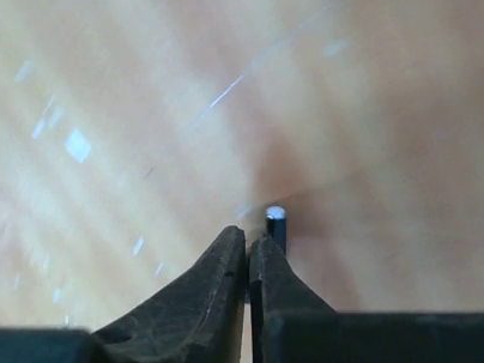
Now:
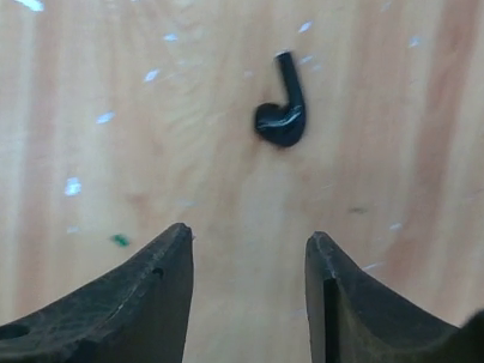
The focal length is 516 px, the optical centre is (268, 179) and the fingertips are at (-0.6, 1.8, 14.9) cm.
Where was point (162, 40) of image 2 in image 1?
[53, 300]
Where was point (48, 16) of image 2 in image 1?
out of view
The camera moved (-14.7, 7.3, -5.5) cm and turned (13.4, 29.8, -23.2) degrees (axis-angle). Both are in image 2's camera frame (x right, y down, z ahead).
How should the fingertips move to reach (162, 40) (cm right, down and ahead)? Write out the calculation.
In image 1: (53, 300)
Lens distortion: small
Corrected for the turn = (53, 300) rotated by (-13.4, -29.8, 23.2) degrees = (-544, 306)
Parallax in x = -544 - 162 = -706 px
Pixels from centre = -544 - 268 = -812 px
Depth = (focal length · move right - pixels from centre · move ahead) / parallax = (516 · (-14.7) - (-812) · (-5.5)) / (-706) = (-7585.2 - 4466) / (-706) = -12051.2 / (-706) = 17.1 cm
Right of the camera = (x - centre x) · depth / focal length = (162 - 268) · 17.1 / 516 = -3.5 cm
Down from the camera = (y - centre y) · depth / focal length = (40 - 179) · 17.1 / 516 = -4.6 cm
Offset = (right, down, depth) - fingertips = (-3.5, -4.6, 17.1) - (-0.6, 1.8, 14.9) = (-2.9, -6.4, 2.2) cm
Between the fingers? no
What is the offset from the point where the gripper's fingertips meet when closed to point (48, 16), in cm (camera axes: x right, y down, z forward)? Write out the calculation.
In image 1: out of view, so can't triangulate
Estimated depth ≈ 16.3 cm
Right of the camera = (x - centre x) · depth / focal length = (48 - 268) · 16.3 / 516 = -6.9 cm
Down from the camera = (y - centre y) · depth / focal length = (16 - 179) · 16.3 / 516 = -5.1 cm
Offset = (right, down, depth) - fingertips = (-6.9, -5.1, 16.3) - (-0.6, 1.8, 14.9) = (-6.3, -6.9, 1.4) cm
Between the fingers? no
